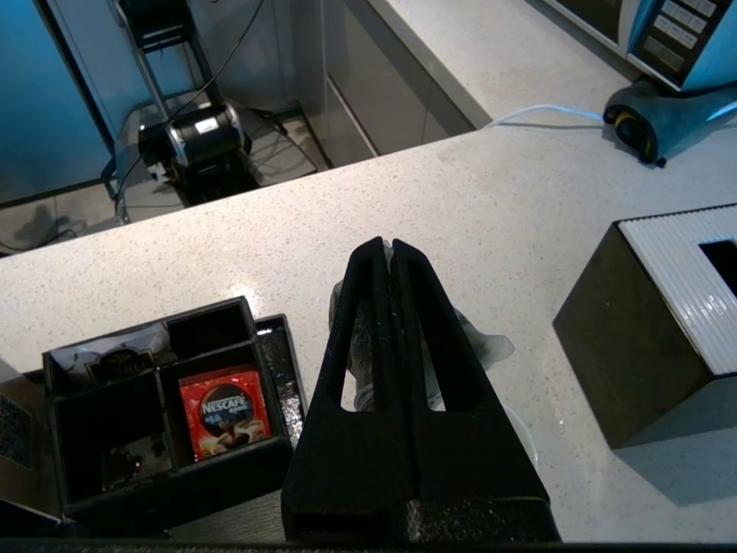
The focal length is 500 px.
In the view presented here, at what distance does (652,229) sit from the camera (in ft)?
1.240

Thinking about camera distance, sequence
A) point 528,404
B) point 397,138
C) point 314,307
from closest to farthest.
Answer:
point 528,404 → point 314,307 → point 397,138

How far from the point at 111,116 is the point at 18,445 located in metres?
1.414

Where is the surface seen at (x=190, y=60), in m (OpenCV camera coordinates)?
(-0.543, -0.656, 1.483)

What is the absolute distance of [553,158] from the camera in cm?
64.4

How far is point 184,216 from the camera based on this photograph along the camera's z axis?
0.572m

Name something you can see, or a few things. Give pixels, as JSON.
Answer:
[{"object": "tea bag", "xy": [478, 346]}]

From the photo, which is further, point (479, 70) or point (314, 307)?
point (479, 70)

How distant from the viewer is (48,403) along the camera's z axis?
1.172 feet

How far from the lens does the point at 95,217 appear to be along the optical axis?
5.212ft

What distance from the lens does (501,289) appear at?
1.730 feet

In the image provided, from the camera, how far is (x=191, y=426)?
1.294 ft

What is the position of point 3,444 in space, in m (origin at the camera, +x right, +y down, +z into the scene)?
(-0.255, 0.117, 0.329)

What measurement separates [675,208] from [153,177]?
1.312 metres

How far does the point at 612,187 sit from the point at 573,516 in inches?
15.48

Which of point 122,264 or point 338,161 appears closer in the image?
point 122,264

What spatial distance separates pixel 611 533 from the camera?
0.395 metres

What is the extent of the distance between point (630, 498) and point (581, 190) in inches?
13.87
